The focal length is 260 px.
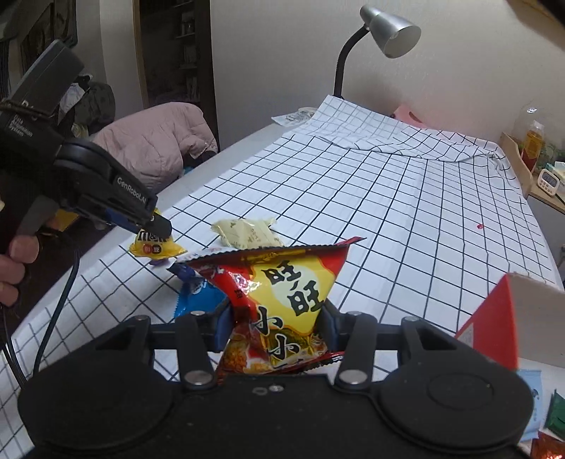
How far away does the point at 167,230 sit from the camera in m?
0.224

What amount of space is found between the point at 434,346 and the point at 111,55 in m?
2.183

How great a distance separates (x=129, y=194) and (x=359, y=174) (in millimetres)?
456

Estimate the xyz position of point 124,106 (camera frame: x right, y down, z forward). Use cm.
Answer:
(-118.5, -103.6, 157.3)

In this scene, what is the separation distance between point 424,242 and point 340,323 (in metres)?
0.324

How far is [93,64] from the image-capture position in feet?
4.106

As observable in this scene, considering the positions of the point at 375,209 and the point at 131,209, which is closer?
the point at 131,209

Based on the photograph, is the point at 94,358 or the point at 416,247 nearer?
the point at 94,358

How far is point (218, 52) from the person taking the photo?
96.8 cm

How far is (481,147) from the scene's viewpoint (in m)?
0.591

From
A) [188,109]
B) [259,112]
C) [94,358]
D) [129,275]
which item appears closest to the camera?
[94,358]

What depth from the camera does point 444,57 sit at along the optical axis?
609 mm

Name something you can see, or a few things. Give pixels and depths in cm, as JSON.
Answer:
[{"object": "red box", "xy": [494, 317], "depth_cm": 15.7}, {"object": "red snack bag", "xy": [282, 289], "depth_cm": 12.0}]

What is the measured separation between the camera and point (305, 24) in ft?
2.462

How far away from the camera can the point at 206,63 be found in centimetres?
217.0

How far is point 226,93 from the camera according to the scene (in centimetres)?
109.2

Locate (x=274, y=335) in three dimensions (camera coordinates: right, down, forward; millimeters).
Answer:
(-2, 43, 115)

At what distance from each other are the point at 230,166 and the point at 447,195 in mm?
459
